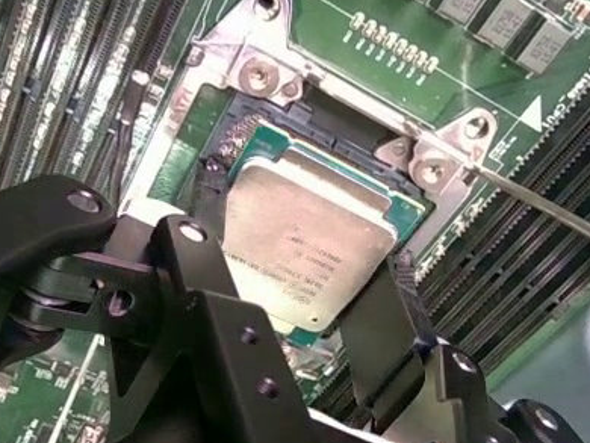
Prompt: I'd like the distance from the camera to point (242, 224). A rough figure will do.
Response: 145 mm

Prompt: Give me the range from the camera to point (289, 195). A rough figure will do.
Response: 142 mm

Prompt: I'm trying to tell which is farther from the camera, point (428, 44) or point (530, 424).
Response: point (428, 44)

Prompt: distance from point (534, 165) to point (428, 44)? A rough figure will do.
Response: 41 mm

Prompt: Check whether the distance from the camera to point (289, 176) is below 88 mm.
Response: nope

